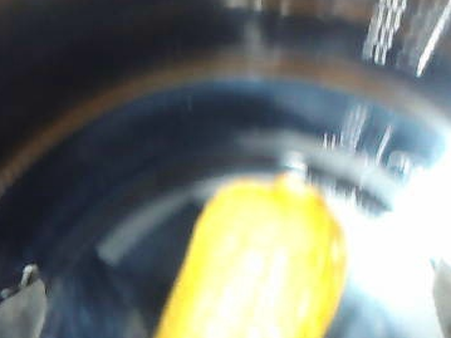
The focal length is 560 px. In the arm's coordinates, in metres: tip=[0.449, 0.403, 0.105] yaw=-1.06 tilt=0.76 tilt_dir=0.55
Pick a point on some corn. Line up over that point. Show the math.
Corn: at (253, 314)
Spot straight below the gripper: (243, 283)
Gap right in the image ≈ 0.002 m
Gap up in the image ≈ -0.008 m
Image right, in the arm's axes = (cos(yaw), sin(yaw)) = (cos(-1.06), sin(-1.06)) = (0.489, -0.872)
Image up, in the arm's axes = (-sin(yaw), cos(yaw)) = (0.872, 0.489)
Move = gap right × image right + gap up × image up = 0.002 × (0.489, -0.872) + (-0.008) × (0.872, 0.489) = (-0.006, -0.006) m
Target = tip + move = (0.449, 0.403) + (-0.006, -0.006) = (0.443, 0.397) m
Distance to move = √((-0.006)² + (-0.006)²) = 0.008 m
Lined up already (within 0.02 m)? 0.008 < 0.02, so yes
